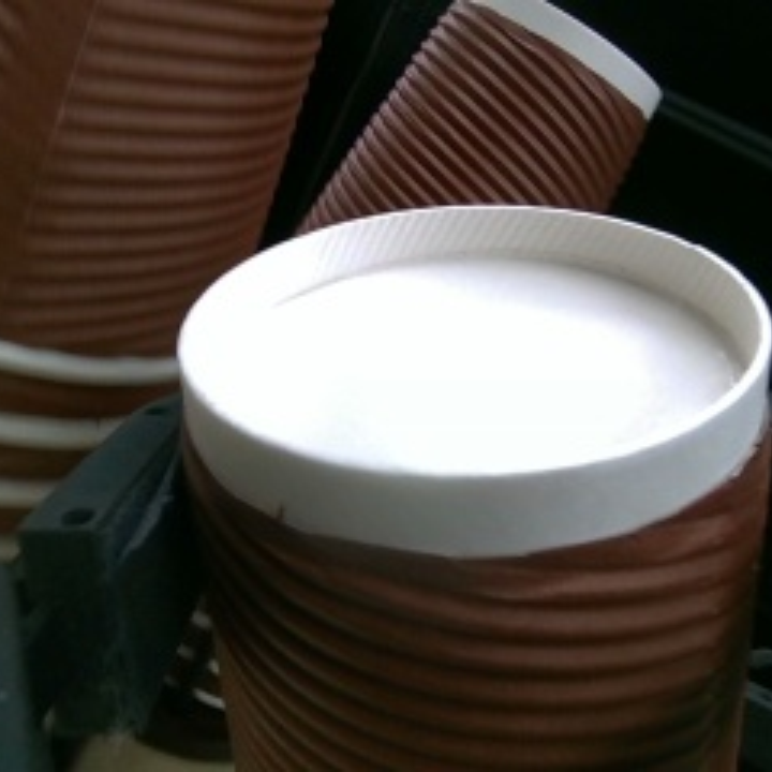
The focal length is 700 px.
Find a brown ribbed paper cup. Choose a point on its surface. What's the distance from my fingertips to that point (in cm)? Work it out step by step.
Where the fingertips would meet: at (462, 432), depth ≈ 11.4 cm
Brown ribbed paper cup: at (542, 554), depth ≈ 5.9 cm
Ahead = object depth - fingertip depth = 5.9 - 11.4 = -5.5 cm
Right of the fingertips ≈ 0.2 cm
Down from the fingertips ≈ 0.7 cm
Distance = sqrt(ahead^2 + right^2 + down^2) = sqrt((-5.5)^2 + 0.2^2 + 0.7^2) = 5.5 cm
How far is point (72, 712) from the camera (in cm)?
6.8
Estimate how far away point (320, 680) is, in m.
0.067
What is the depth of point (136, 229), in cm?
11.6
